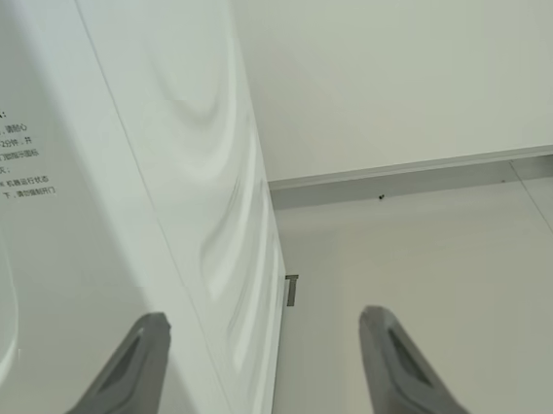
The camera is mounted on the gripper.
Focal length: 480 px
**How far is the spot at pixel (422, 187) from me, looking through this camera?**
1008 millimetres.

**Which is the more distant of the spot at pixel (283, 271) and the spot at pixel (282, 243)?**
The spot at pixel (282, 243).

**I want to know how far the spot at pixel (68, 243) is from the camera.**
263 millimetres.

**The spot at pixel (422, 187) and the spot at pixel (95, 66): distance?**
849 millimetres.

**At what distance from the camera does the spot at pixel (139, 210) appear?**
287 millimetres.

